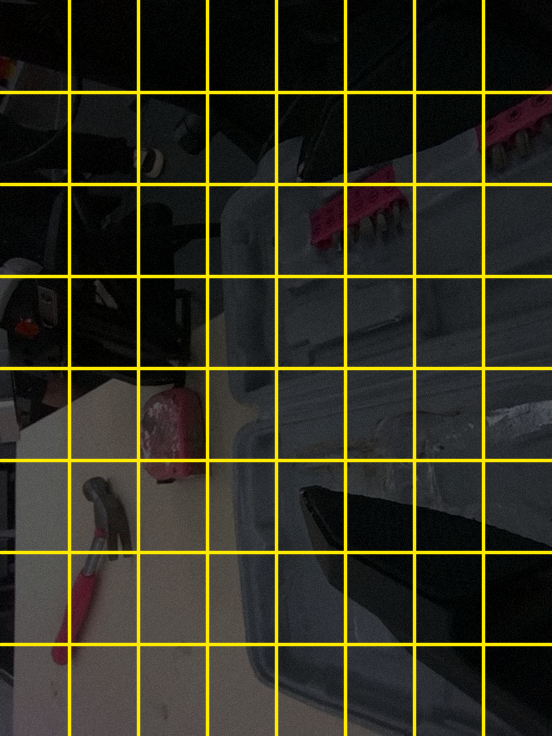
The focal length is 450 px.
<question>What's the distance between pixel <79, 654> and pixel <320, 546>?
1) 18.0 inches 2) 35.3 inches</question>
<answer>1</answer>
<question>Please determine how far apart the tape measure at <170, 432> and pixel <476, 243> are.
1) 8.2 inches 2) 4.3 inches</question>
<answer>1</answer>
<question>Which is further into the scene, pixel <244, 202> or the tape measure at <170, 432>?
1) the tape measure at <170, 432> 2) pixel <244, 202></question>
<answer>1</answer>
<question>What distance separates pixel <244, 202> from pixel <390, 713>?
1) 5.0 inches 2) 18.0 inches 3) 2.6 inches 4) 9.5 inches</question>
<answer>4</answer>
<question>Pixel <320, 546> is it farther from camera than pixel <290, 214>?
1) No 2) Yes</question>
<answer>1</answer>
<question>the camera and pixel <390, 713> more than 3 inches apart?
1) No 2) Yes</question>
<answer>2</answer>
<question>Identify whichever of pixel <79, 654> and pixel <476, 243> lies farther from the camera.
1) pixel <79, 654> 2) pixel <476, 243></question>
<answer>1</answer>
